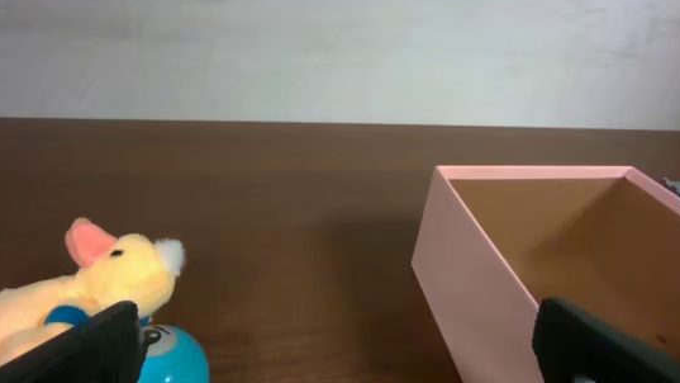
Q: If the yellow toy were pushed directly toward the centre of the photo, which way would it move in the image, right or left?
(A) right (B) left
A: (A)
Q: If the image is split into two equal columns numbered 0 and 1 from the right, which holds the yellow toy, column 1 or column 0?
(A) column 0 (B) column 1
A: (B)
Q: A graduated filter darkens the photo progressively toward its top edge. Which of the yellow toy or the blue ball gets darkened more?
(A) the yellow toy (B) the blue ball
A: (A)
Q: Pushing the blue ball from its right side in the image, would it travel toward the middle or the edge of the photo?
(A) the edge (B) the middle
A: (A)
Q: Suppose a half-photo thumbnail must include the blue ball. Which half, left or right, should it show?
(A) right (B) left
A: (B)
